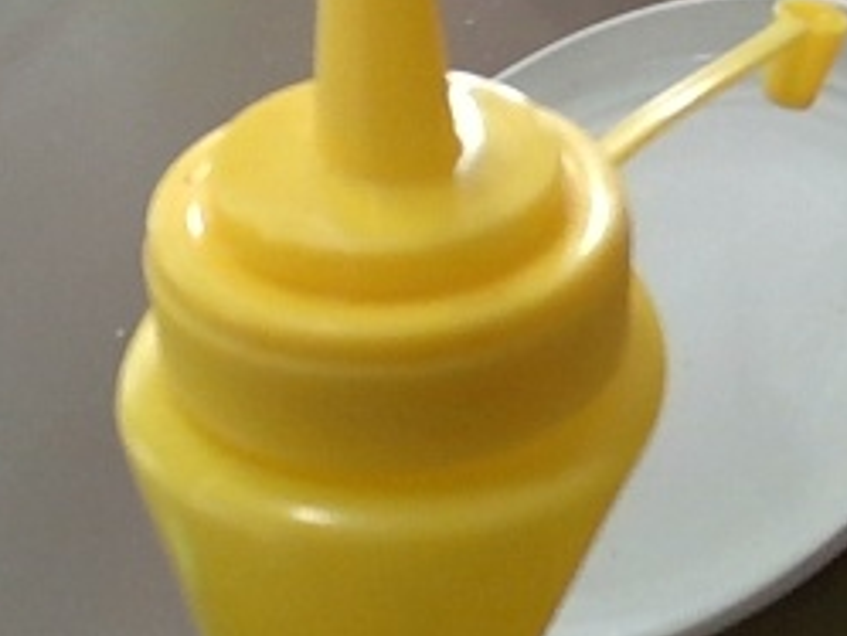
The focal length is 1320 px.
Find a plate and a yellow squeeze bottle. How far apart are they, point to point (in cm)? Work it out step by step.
Plate: at (828, 243), depth ≈ 31.3 cm
Yellow squeeze bottle: at (396, 362), depth ≈ 8.8 cm
Gap in the image plane ≈ 8.2 cm
Depth gap = 31.3 - 8.8 = 22.5 cm
Distance = √(gap in the image plane² + depth gap²) = √(8.2² + 22.5²) = 23.9 cm
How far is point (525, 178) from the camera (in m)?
0.09
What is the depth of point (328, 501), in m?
0.09
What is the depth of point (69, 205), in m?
0.54
